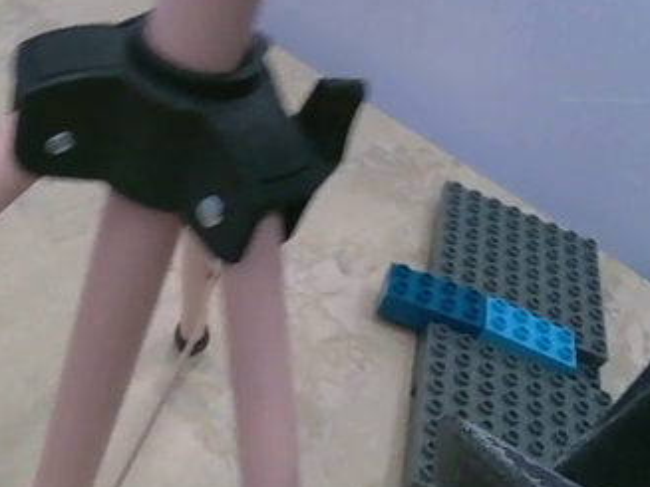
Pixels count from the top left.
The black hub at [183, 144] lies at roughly 16.2 cm from the camera.
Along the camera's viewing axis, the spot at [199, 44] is 15.7 cm out.
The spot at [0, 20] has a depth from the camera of 65.5 cm.
